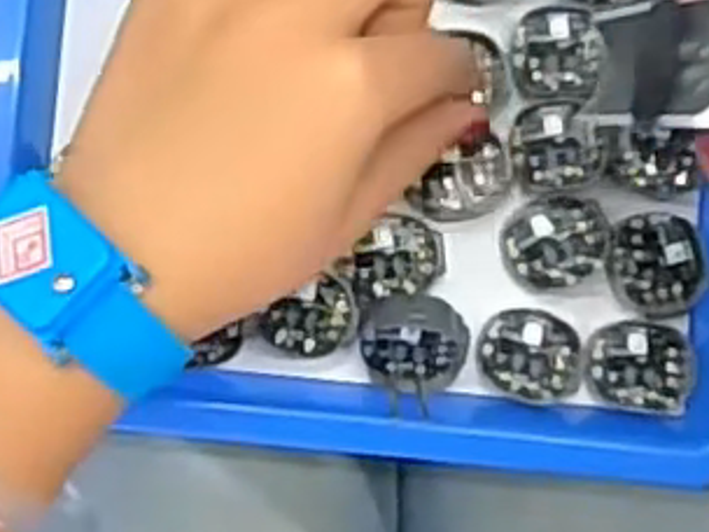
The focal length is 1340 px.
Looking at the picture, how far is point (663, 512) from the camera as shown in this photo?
499mm

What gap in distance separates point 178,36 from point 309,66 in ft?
0.11

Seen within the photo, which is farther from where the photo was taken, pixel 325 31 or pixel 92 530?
pixel 92 530

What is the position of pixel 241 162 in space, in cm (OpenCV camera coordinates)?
(-2.5, -2.3, 30.1)

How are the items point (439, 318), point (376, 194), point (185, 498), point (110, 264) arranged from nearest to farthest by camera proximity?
1. point (110, 264)
2. point (376, 194)
3. point (439, 318)
4. point (185, 498)

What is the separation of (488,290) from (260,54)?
0.11 m

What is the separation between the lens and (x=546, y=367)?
1.241ft

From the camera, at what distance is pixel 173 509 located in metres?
0.51

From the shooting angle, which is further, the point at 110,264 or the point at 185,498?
the point at 185,498

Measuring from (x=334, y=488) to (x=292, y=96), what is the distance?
0.27m

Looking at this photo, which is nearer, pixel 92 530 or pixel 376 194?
pixel 376 194

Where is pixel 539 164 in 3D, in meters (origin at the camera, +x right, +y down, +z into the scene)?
(0.051, -0.028, 0.377)

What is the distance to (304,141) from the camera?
0.30 metres

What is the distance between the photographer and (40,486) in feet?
1.02

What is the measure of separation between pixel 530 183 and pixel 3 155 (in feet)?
0.48

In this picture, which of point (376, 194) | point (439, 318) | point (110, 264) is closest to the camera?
point (110, 264)

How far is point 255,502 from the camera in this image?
1.695ft

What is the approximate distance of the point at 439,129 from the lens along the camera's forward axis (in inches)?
13.47

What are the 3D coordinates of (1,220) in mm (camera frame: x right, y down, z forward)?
(-78, -10, 290)

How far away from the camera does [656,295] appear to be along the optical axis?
0.38 meters

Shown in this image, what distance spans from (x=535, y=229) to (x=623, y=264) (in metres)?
0.03

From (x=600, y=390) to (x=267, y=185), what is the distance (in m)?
0.13

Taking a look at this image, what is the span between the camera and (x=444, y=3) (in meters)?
0.38
